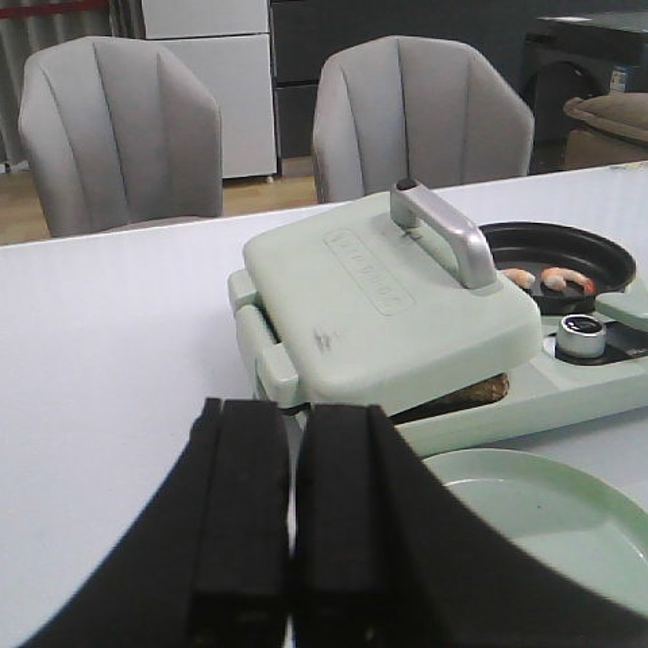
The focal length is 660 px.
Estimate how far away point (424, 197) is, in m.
0.52
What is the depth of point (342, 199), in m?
1.40
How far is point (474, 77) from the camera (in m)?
1.43
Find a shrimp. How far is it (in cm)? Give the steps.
Position in the image: (556, 277)
Edges: (541, 277), (592, 282)
Apparent size = √((592 − 541)² + (282 − 277)²) = 51 px
Actual size ≈ 4.4 cm
Distance = focal length × actual size ÷ apparent size = 660 × 4.4 ÷ 51 = 56.9 cm
